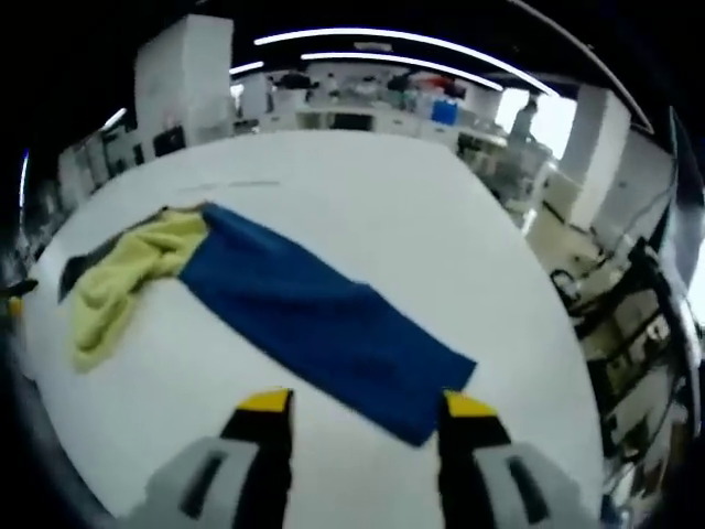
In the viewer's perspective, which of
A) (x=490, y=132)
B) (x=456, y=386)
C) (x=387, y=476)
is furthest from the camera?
(x=490, y=132)

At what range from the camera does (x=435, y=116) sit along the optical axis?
6.171ft

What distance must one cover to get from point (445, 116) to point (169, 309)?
8.712 feet

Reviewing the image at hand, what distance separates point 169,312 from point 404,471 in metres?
0.264

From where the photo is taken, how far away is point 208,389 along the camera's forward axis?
14.2cm

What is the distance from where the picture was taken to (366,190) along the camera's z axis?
1.258 feet

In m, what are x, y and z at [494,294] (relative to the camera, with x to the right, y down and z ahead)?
(0.152, 0.010, 0.234)

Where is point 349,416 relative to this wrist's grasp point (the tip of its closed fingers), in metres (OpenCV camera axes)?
(-0.019, 0.036, 0.017)

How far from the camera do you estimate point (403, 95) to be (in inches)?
156.85

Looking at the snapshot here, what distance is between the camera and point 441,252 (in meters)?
0.276

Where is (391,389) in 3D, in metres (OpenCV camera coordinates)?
(0.022, 0.077, 0.159)

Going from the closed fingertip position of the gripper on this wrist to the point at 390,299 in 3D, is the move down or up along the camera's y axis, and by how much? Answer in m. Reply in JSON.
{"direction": "up", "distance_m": 0.043}

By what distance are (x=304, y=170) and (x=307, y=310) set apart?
1.230 feet

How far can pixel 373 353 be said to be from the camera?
0.178 m

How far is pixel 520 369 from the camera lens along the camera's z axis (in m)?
0.170

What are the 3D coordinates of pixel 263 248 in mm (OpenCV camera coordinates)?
(-113, -44, 249)

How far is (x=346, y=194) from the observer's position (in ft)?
1.203

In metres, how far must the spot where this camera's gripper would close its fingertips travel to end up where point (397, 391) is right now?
0.041

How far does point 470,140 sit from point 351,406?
333.5 centimetres

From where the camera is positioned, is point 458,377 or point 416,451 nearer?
point 416,451

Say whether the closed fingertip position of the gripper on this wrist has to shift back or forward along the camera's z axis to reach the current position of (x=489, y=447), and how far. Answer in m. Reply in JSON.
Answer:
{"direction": "back", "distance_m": 0.073}

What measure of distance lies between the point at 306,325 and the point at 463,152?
10.170ft

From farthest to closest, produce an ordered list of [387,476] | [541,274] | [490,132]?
[490,132] → [541,274] → [387,476]

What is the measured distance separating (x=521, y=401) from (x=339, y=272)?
21.8 cm

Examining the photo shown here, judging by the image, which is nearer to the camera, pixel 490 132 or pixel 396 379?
pixel 396 379

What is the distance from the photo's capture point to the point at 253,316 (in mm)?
192

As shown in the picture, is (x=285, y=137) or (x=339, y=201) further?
(x=285, y=137)
